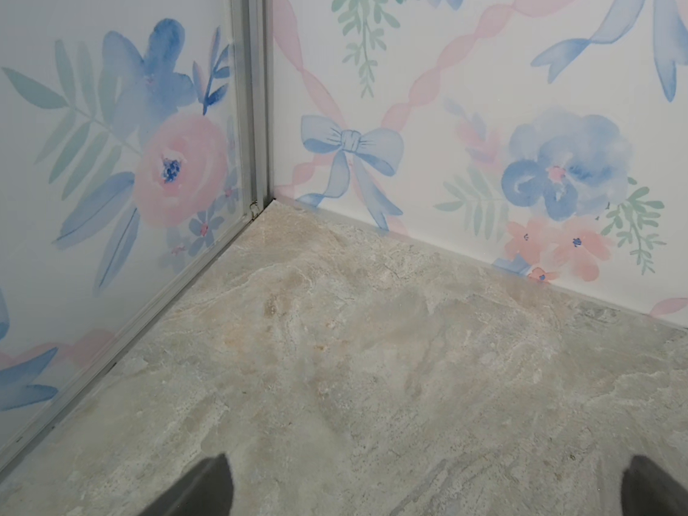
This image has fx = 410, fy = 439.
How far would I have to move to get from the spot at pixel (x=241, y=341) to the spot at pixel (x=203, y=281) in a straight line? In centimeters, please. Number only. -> 9.0
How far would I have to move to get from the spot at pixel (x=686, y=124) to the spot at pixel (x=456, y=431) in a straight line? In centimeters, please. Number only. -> 39.4
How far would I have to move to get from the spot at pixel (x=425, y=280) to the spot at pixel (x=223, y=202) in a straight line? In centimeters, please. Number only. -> 28.2
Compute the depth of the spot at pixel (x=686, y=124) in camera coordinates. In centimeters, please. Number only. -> 37.7
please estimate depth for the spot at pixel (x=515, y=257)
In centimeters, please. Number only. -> 54.2
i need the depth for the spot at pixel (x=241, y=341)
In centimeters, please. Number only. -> 42.4
